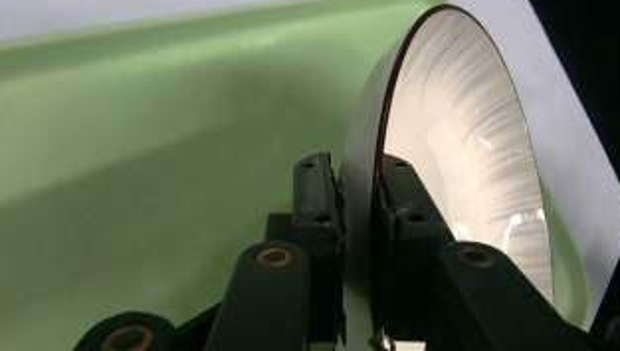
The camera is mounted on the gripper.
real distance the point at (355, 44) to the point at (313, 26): 3 cm
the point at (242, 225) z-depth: 17 cm
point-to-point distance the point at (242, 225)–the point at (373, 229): 9 cm
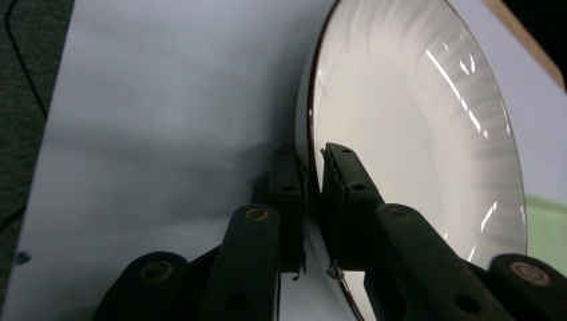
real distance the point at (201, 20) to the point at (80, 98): 5 cm
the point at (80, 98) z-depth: 8 cm
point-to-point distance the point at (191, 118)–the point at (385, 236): 7 cm
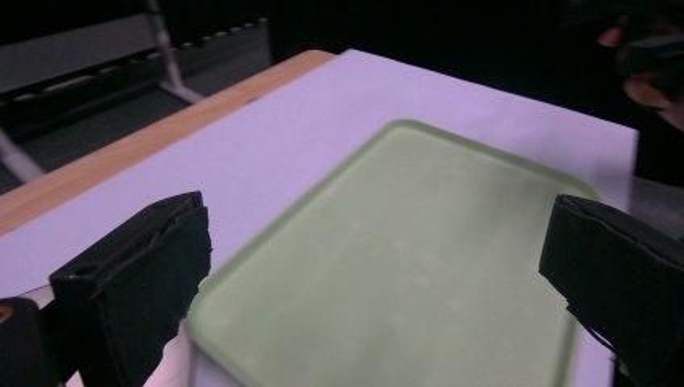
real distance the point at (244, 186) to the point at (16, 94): 197 cm
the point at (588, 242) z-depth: 8 cm
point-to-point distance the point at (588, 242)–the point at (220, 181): 38 cm
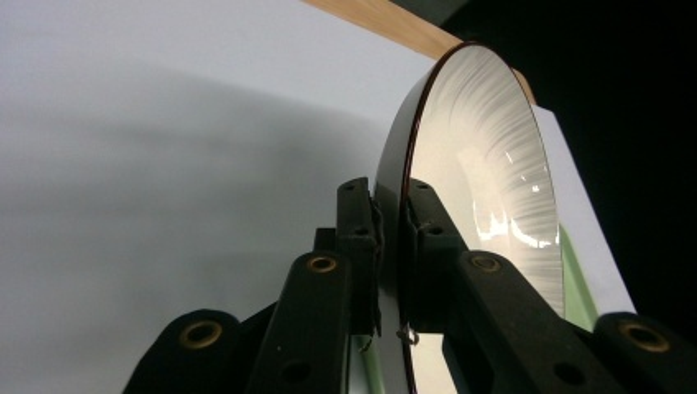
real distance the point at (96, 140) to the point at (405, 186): 16 cm
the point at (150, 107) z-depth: 19 cm
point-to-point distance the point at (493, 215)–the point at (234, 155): 16 cm
